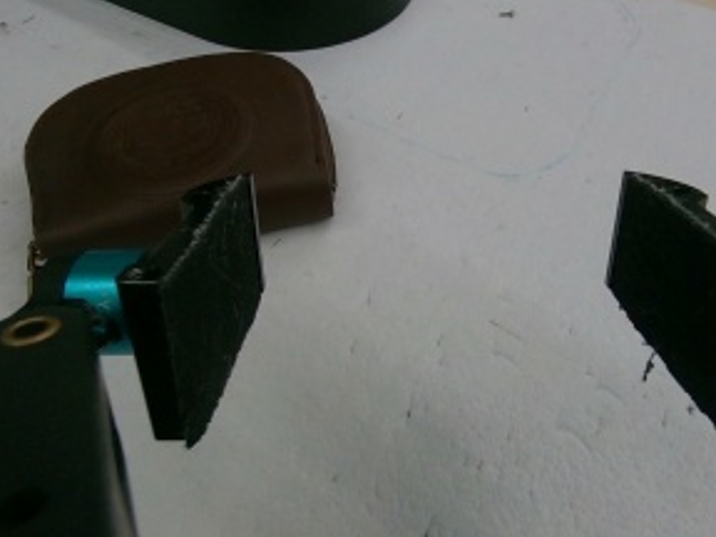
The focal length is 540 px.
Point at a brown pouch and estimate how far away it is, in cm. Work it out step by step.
Pixel: (182, 123)
Edges: (28, 171), (326, 131)
Span in pixels = sqrt((326 - 28)**2 + (171 - 131)**2) = 301 px
Real span ~ 10.3 cm
Depth = focal length * real span / span in pixels = 540 * 10.3 / 301 = 18.5 cm
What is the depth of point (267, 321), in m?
0.18
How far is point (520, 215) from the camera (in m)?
0.21
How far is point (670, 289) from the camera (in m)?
0.09
